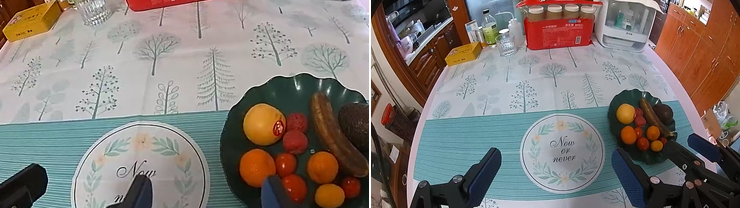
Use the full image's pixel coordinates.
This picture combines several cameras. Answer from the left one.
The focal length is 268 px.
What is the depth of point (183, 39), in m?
0.529
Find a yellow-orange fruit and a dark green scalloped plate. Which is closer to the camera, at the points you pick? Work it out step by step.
Yellow-orange fruit: pixel (265, 125), depth ≈ 32.8 cm
Dark green scalloped plate: pixel (306, 87), depth ≈ 39.3 cm
Compare the depths: 32.8 < 39.3
Closer: yellow-orange fruit
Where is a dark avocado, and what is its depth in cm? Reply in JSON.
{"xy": [361, 125], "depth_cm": 30.2}
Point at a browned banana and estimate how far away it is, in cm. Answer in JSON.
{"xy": [335, 139], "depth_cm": 31.0}
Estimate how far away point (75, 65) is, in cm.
52.3
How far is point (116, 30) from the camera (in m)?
0.583
